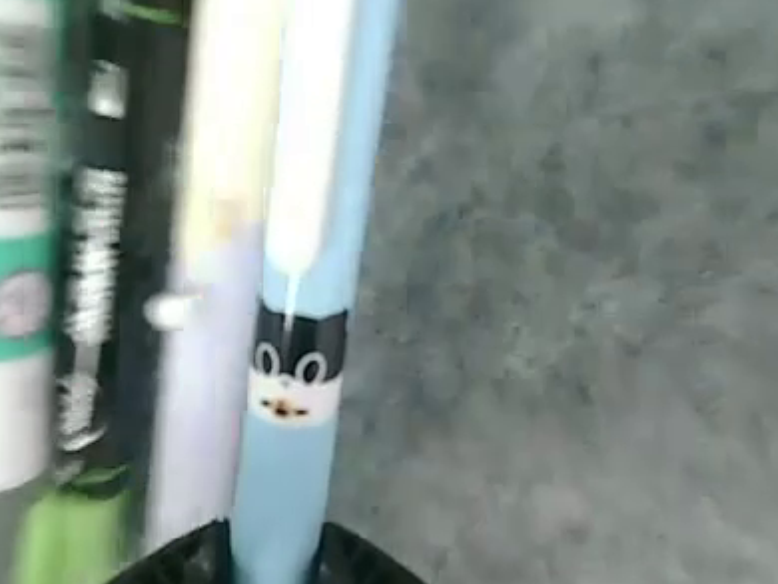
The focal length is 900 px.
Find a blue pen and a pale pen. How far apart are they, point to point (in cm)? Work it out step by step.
Blue pen: pixel (302, 290), depth ≈ 11.0 cm
Pale pen: pixel (214, 192), depth ≈ 11.9 cm
Difference across the image ≈ 1.8 cm
Depth difference = 11.9 - 11.0 = 0.9 cm
Straight-line distance = √(difference across the image² + depth difference²) = √(1.8² + 0.9²) = 2.0 cm
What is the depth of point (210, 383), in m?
0.133
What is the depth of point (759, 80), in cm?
12.0
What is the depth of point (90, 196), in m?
0.120
